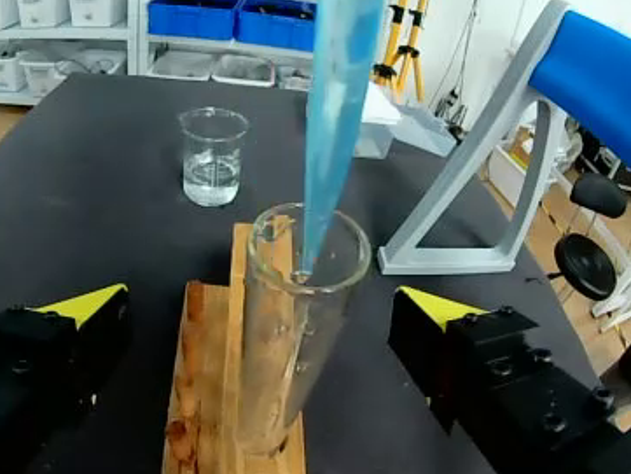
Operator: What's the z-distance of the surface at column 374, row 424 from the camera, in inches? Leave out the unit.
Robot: 9.5
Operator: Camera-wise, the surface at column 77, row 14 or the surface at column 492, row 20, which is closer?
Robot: surface at column 77, row 14
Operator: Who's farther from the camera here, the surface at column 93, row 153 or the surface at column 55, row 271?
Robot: surface at column 93, row 153
